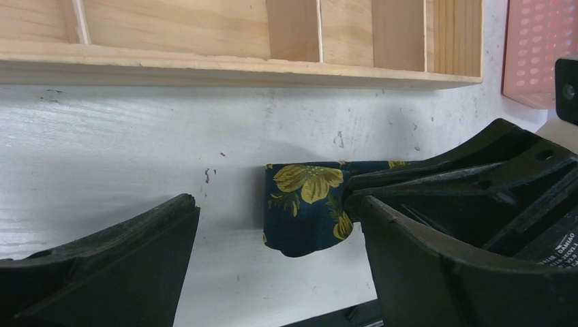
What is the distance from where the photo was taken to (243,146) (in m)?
0.19

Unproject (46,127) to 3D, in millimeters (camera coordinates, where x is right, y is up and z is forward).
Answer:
(-108, 18, 130)

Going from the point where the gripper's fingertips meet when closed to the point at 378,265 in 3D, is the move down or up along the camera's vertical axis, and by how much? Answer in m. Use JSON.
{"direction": "down", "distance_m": 0.023}

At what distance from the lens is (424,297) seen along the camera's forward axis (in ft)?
0.26

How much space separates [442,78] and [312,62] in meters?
0.14

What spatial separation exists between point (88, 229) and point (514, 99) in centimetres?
59.1

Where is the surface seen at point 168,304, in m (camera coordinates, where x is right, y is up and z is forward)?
(-0.046, -0.054, 0.114)

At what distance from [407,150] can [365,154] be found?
67 mm

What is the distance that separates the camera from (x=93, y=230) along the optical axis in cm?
14.4

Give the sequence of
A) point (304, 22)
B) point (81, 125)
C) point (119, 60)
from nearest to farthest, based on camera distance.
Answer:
1. point (119, 60)
2. point (81, 125)
3. point (304, 22)

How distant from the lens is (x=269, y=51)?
0.19 metres

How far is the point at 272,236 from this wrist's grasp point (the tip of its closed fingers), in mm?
29

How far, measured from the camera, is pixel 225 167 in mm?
185

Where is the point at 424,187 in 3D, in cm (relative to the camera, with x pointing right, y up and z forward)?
(8.4, -1.2, 17.9)

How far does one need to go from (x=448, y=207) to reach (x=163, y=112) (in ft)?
0.58

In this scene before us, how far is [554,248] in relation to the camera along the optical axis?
6.65 inches

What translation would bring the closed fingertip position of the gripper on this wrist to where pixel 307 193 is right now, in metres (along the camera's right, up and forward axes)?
(0.017, 0.002, 0.015)

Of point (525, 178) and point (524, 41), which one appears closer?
point (525, 178)

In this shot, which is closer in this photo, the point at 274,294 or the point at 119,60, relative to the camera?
the point at 119,60

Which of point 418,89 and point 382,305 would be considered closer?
point 382,305

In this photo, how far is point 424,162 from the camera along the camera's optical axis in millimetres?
206

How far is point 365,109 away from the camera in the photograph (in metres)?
0.26

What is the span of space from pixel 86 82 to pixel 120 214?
0.217 feet

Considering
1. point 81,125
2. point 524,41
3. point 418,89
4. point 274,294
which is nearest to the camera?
point 81,125

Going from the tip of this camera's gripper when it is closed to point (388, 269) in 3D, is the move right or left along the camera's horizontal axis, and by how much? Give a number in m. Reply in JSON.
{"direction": "right", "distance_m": 0.042}

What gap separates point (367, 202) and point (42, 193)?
148 millimetres

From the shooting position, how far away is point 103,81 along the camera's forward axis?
131mm
